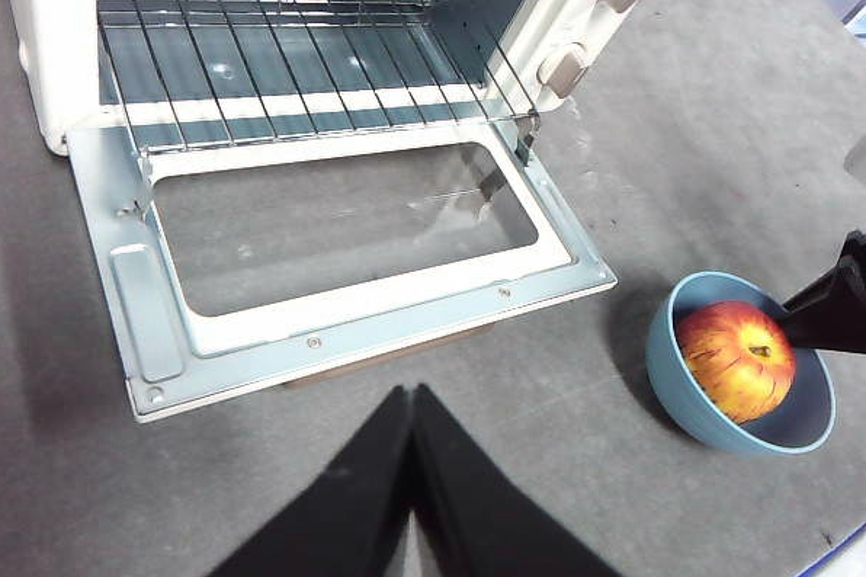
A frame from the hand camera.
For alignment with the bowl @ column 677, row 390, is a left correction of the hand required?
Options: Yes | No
No
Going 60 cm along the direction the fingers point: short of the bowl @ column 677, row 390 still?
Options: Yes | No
No
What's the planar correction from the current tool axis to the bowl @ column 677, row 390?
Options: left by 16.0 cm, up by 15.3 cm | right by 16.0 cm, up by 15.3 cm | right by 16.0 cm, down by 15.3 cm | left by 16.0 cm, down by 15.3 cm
right by 16.0 cm, down by 15.3 cm
